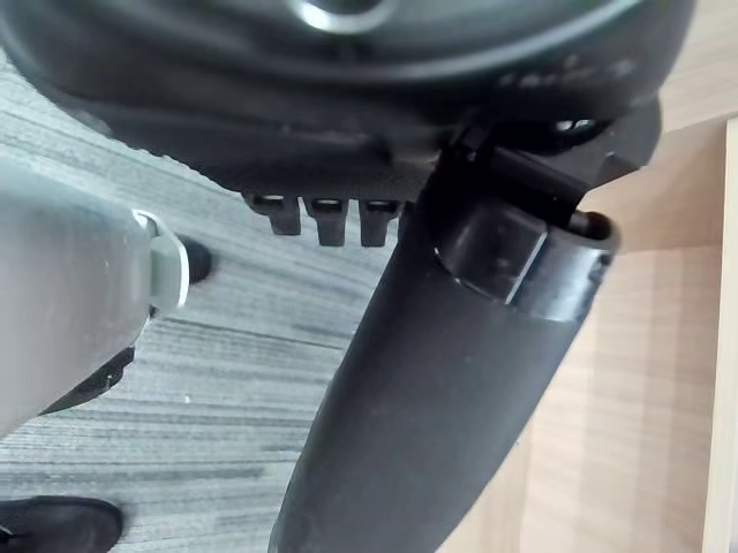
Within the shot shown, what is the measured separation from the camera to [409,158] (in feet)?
0.200

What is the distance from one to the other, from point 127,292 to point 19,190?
0.066m

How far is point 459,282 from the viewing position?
0.159 feet

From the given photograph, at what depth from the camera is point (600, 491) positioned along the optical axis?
0.640 metres

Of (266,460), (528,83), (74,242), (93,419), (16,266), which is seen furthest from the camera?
(266,460)

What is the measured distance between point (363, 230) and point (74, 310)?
0.096 m

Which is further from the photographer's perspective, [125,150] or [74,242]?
[125,150]

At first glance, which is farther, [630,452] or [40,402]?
[630,452]

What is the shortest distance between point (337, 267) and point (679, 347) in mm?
618

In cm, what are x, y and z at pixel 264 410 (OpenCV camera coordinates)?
(-17.9, 17.5, 52.0)

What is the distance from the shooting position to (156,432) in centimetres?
44.6

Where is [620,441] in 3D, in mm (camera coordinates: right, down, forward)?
(439, 272, 635)

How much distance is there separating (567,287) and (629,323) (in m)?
0.777

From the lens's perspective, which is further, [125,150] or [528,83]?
[125,150]

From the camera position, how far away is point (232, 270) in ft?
1.635

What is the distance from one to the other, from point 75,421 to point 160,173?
320 mm

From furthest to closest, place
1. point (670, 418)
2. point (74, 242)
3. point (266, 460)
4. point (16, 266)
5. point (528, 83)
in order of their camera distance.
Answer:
1. point (670, 418)
2. point (266, 460)
3. point (74, 242)
4. point (16, 266)
5. point (528, 83)

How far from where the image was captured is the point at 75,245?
10.5 cm

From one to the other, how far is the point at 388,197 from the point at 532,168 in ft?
0.130

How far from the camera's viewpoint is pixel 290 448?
541 mm

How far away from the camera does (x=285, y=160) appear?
2.49 inches

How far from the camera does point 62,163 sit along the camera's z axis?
1.315 feet

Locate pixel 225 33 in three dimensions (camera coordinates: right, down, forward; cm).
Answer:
(-1.7, -2.8, 3.6)
